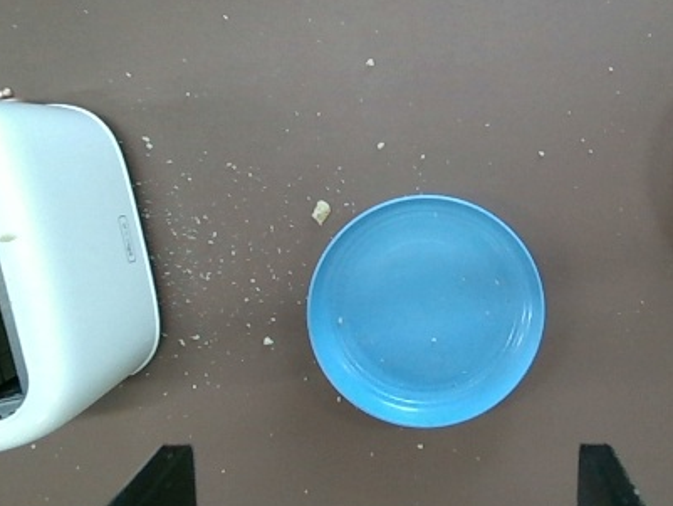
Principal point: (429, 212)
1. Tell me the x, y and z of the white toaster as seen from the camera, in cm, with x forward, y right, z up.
(38.6, -25.0, 1.0)
